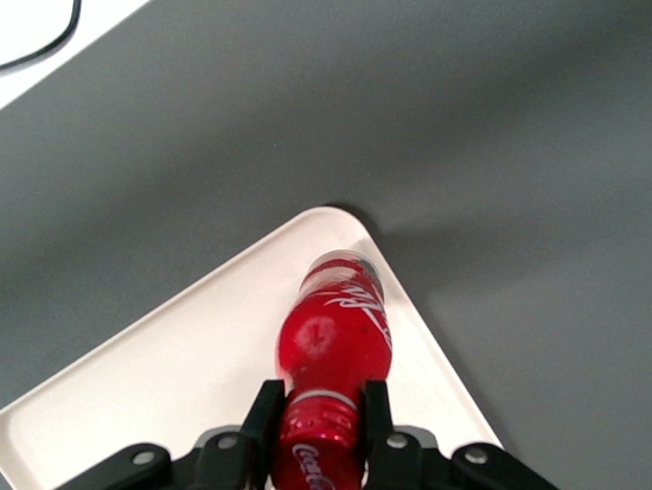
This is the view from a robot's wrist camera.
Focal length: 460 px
- Estimate the camera's range to the small red coke bottle at (x=336, y=336). Answer in centimetres.
- 17.3 centimetres
- I need to know if the cream-white tray at (x=177, y=369) is closer than 20 centimetres to the camera.
- No
- Which sits closer to the camera, point (x=550, y=49) or point (x=20, y=184), in this frame?
- Point (x=550, y=49)
- From the camera, how far is point (x=76, y=101) in centimetres?
- 35.1 centimetres
- What is the depth value of point (x=20, y=351) in centimetres?
- 38.7 centimetres
- Say the depth of point (x=98, y=127). Answer in centimetres.
- 35.1 centimetres
